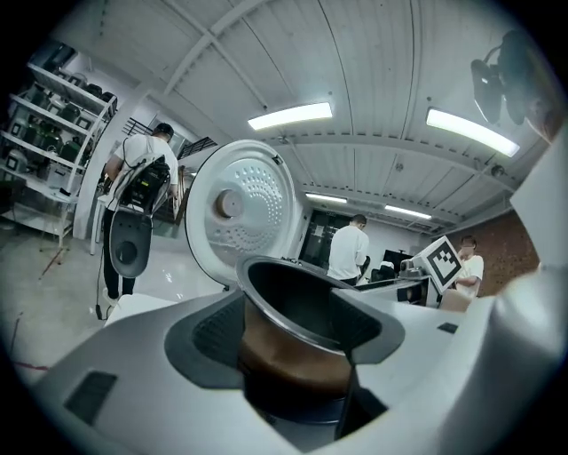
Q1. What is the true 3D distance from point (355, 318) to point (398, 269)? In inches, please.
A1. 210.6 inches

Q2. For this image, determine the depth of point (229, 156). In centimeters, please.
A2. 16.5 centimeters

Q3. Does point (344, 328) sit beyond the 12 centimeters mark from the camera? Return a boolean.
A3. false

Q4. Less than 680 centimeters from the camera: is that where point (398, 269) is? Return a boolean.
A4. true

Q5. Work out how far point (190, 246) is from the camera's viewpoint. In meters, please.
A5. 0.137 meters

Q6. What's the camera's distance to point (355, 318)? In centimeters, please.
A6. 6.2 centimeters

